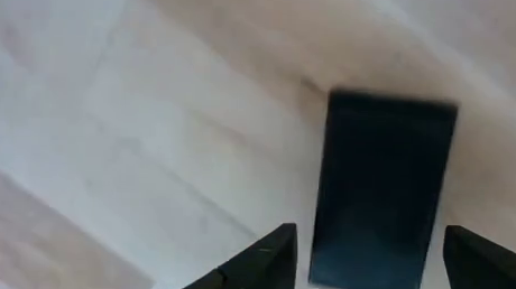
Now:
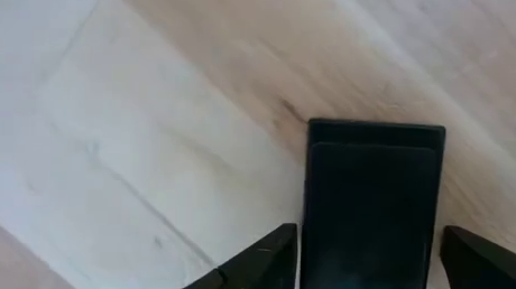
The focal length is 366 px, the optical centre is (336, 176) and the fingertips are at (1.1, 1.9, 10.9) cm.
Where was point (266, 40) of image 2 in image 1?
[282, 24]
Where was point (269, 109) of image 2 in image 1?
[291, 88]
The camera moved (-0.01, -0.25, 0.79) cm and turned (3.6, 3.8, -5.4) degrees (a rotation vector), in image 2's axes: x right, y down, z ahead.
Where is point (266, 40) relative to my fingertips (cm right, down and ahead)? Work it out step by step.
In image 1: (282, 24)
Lens distortion: small
Without the rotation = (282, 24) rotated by (-3.6, -3.8, 5.4) degrees = (272, 43)
Shift in x = 272 − 266 = 6 px, too small to triangulate
Depth ≈ 10.3 cm
Right of the camera = (x − centre x) × depth ÷ focal length = (266 − 336) × 10.3 ÷ 366 = -2.0 cm
Down from the camera = (y − centre y) × depth ÷ focal length = (40 − 176) × 10.3 ÷ 366 = -3.8 cm
From the fingertips = (right, down, depth) − fingertips = (-2.0, -3.8, 10.3) − (1.1, 1.9, 10.9) = (-3.1, -5.7, -0.6) cm
Between the fingers? no
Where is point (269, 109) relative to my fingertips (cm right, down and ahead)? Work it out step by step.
In image 1: (291, 88)
Lens distortion: small
Without the rotation = (291, 88) rotated by (-3.6, -3.8, 5.4) degrees = (274, 106)
Shift in x = 274 − 269 = 5 px, too small to triangulate
Depth ≈ 10.7 cm
Right of the camera = (x − centre x) × depth ÷ focal length = (269 − 336) × 10.7 ÷ 366 = -2.0 cm
Down from the camera = (y − centre y) × depth ÷ focal length = (109 − 176) × 10.7 ÷ 366 = -2.0 cm
From the fingertips = (right, down, depth) − fingertips = (-2.0, -2.0, 10.7) − (1.1, 1.9, 10.9) = (-3.1, -3.9, -0.2) cm
Between the fingers? no
